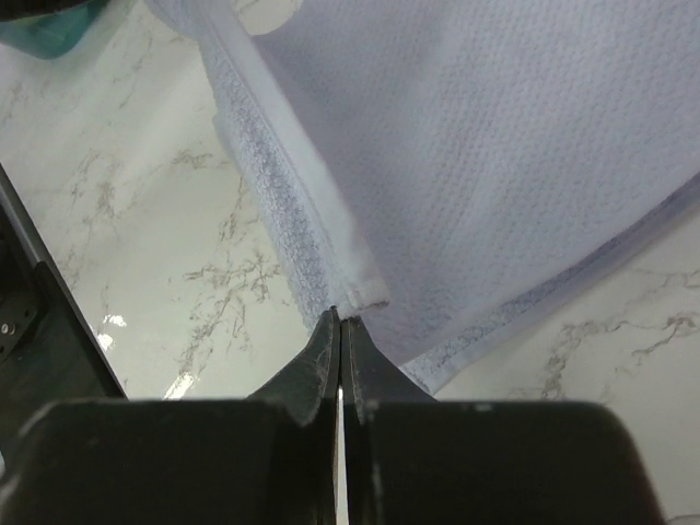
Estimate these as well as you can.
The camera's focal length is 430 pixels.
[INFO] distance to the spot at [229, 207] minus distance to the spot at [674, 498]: 13 centimetres.
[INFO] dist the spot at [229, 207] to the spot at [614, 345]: 23 centimetres.
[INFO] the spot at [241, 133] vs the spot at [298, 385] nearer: The spot at [298, 385].
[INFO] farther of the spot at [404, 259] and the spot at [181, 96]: The spot at [181, 96].
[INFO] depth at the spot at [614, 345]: 17 centimetres.
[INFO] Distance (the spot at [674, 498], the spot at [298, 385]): 16 centimetres.
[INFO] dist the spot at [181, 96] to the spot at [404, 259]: 24 centimetres.
